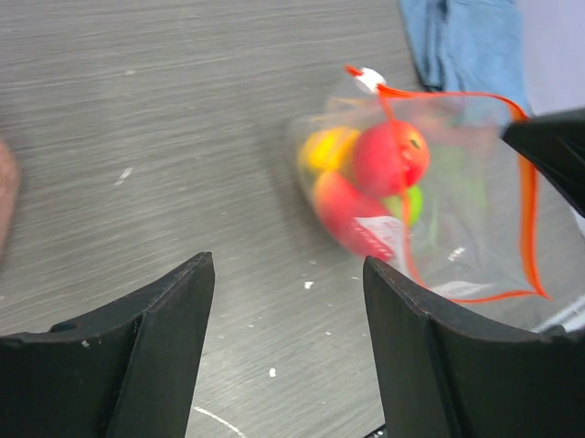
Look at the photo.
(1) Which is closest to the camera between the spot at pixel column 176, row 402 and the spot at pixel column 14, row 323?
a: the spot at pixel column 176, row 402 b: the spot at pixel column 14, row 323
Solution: a
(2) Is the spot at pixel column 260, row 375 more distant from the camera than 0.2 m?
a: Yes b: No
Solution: a
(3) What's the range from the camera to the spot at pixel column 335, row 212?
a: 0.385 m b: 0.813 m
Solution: a
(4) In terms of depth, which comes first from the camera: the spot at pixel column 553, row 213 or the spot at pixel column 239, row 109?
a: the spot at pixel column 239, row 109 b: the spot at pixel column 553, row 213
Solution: a
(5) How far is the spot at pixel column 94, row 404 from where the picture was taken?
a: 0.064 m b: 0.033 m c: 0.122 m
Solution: a
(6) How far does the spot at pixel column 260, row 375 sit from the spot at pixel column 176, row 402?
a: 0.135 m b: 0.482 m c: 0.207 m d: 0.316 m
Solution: d
